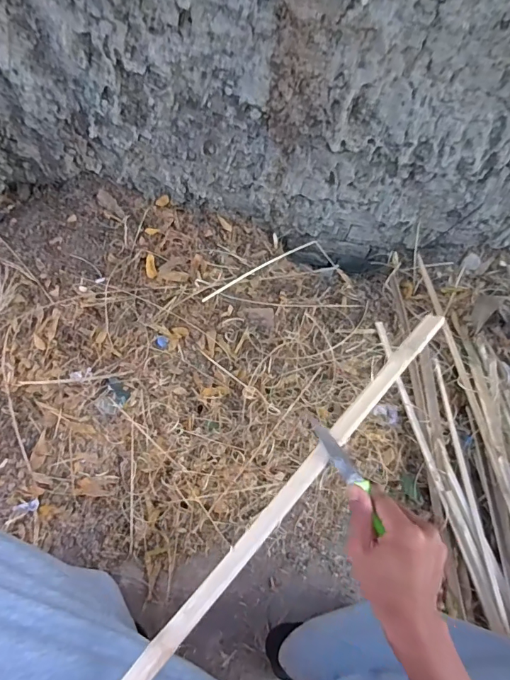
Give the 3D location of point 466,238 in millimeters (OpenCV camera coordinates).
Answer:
(491, -231, 1010)

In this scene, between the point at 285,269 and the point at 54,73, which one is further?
the point at 285,269

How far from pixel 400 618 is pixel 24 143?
1.03 metres

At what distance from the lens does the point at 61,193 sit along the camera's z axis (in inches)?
37.55

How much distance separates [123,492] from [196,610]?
45.5 centimetres

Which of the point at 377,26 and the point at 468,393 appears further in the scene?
the point at 468,393

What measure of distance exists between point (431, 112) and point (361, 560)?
0.73m

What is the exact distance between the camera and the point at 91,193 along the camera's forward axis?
3.091ft

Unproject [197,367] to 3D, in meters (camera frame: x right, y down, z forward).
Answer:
(-0.120, 0.061, 0.883)

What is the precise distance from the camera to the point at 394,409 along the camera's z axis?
0.86 metres

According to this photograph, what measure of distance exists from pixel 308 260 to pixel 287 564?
728 mm

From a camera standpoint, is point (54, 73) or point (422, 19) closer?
point (422, 19)

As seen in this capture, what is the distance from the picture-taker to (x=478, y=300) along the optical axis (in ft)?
2.99

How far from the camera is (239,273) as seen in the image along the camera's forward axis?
0.96 m

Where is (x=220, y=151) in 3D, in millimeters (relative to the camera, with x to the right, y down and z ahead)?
(-68, -369, 868)

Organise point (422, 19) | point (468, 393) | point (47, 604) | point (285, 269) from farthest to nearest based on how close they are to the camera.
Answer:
point (285, 269) > point (468, 393) > point (422, 19) > point (47, 604)

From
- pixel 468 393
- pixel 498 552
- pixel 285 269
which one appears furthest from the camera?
pixel 285 269

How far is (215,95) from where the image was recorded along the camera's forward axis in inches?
30.72

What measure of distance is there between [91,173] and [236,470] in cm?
71.0

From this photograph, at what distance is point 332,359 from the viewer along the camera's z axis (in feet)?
2.88

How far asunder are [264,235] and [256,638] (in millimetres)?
831

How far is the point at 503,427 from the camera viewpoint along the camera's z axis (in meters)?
0.83

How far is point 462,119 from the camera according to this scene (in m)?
0.77
